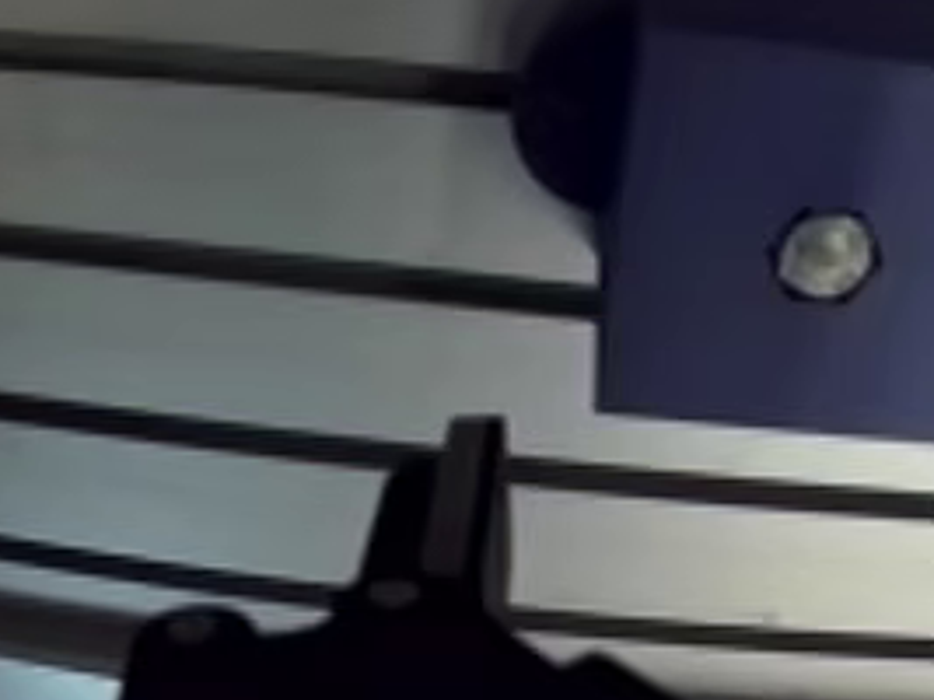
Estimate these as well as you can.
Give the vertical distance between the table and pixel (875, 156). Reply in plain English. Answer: Its height is 6.9 centimetres.
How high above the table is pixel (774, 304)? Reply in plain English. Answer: It's 7.0 centimetres up.
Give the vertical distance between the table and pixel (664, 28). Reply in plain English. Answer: It's 6.7 centimetres up.
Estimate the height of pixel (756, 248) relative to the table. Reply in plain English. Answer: It's 7.0 centimetres up.
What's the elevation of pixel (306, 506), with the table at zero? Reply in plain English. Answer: It's 0.0 centimetres up.
